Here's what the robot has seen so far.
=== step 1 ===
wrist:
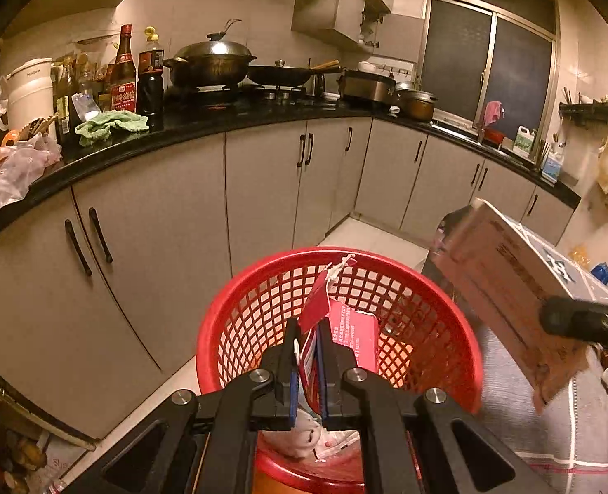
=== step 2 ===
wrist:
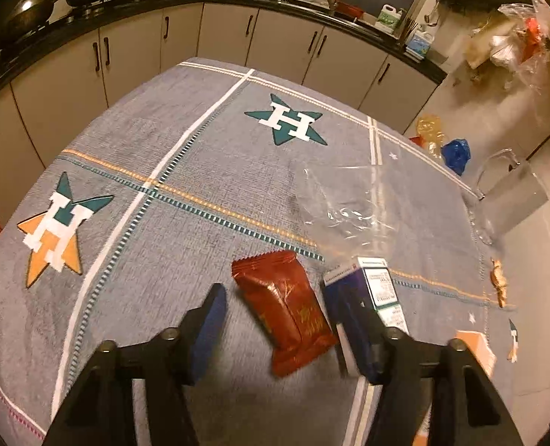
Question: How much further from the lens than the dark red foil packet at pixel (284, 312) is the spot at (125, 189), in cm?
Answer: 4.3

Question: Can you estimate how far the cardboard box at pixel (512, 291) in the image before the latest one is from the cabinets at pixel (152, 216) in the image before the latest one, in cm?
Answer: 60.0

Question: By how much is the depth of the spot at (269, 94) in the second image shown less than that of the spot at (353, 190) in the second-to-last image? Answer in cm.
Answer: 131.7

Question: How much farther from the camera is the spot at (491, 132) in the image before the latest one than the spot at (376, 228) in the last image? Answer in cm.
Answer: 115.4

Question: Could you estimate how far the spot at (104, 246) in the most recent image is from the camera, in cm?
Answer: 13.4

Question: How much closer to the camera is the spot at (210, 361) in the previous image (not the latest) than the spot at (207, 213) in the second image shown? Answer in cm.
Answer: 3.5

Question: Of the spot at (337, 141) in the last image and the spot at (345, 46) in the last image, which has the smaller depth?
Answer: spot at (337, 141) in the last image

